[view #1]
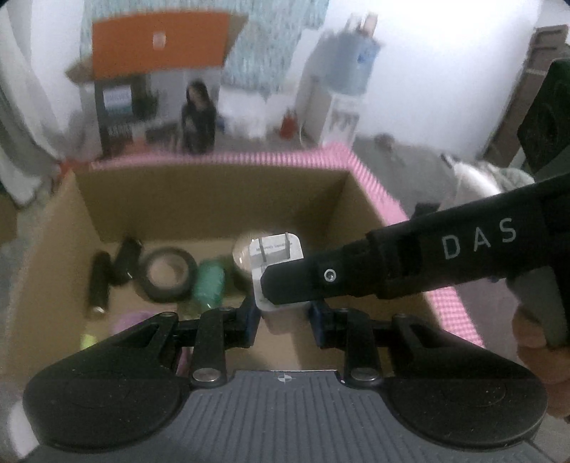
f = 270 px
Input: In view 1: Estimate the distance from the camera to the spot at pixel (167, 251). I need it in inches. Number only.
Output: 10.9
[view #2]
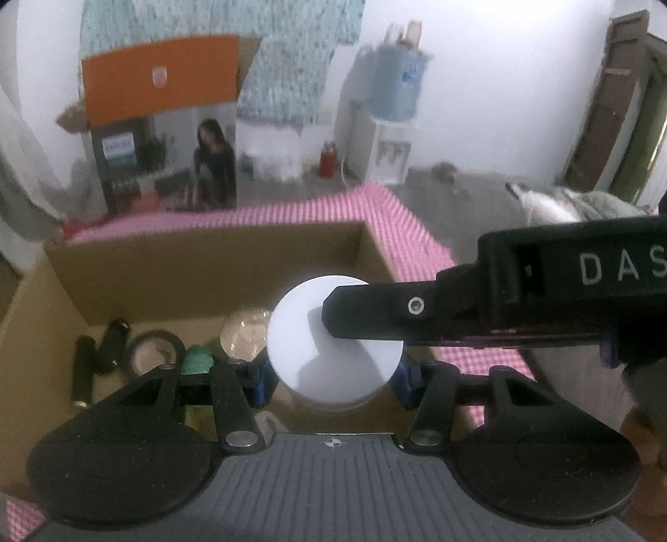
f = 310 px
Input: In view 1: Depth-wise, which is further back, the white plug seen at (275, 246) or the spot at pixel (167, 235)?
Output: spot at pixel (167, 235)
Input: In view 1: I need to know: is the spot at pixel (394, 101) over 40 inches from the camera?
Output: yes
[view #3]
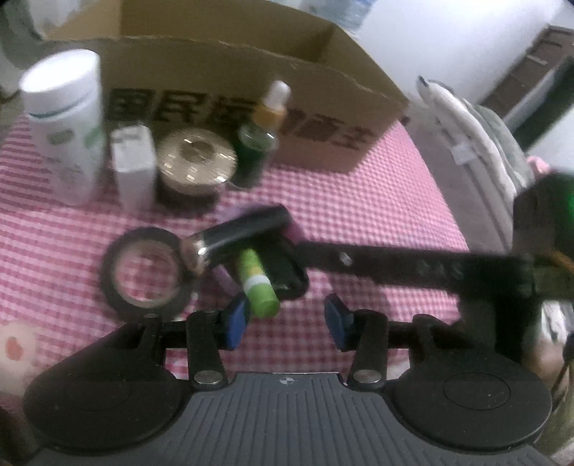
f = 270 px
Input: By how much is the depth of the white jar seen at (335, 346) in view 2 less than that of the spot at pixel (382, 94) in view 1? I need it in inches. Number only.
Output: 58.9
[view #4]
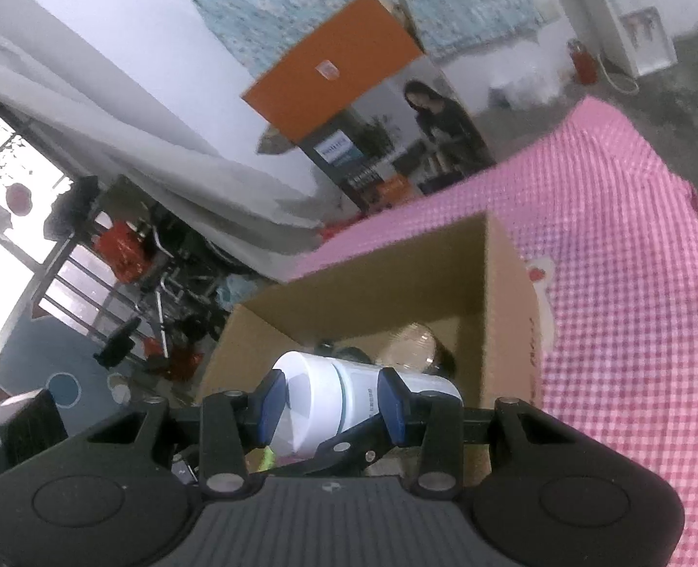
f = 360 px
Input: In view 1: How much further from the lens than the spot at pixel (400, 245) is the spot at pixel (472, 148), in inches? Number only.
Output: 83.1
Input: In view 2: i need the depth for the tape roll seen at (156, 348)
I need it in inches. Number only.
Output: 9.9
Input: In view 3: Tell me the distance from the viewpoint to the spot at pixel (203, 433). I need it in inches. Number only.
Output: 1.7
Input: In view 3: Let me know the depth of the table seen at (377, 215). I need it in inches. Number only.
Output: 10.9
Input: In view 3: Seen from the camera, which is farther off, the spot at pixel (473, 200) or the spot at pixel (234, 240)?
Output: spot at pixel (473, 200)
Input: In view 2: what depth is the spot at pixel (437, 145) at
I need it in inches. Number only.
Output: 69.0
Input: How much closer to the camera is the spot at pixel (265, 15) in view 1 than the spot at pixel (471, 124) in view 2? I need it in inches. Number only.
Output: 24.7
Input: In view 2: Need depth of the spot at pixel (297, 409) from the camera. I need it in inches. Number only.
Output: 9.7
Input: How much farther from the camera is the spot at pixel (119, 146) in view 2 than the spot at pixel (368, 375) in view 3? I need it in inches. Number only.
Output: 23.5
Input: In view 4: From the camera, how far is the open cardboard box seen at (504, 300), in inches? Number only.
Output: 7.8
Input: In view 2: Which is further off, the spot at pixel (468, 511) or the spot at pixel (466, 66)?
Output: spot at pixel (466, 66)
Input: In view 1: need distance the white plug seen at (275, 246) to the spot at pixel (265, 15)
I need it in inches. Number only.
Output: 59.5
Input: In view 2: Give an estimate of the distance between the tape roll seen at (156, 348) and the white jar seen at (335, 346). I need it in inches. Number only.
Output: 8.8
